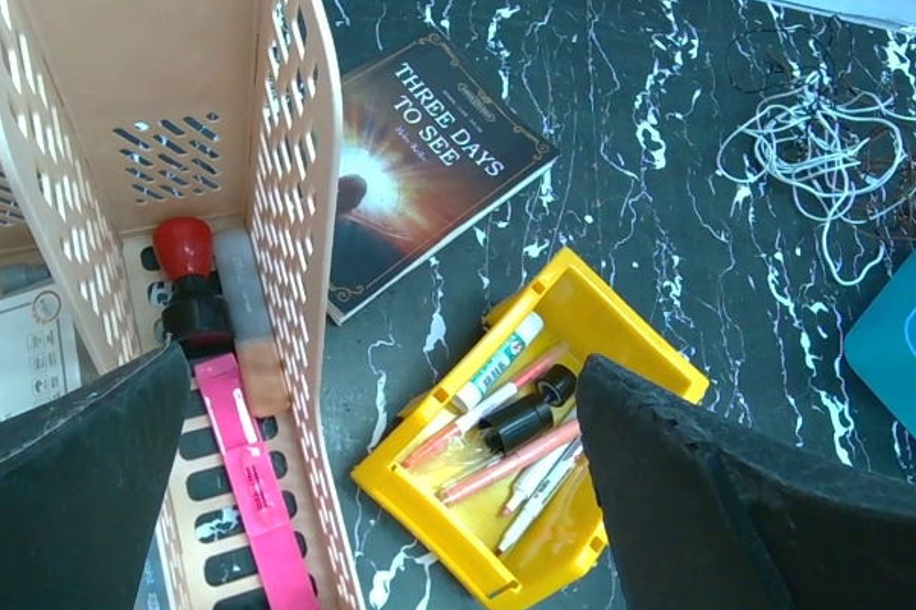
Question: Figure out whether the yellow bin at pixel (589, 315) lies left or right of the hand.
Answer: Right

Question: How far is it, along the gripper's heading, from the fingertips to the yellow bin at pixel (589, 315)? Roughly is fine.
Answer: Approx. 6 in

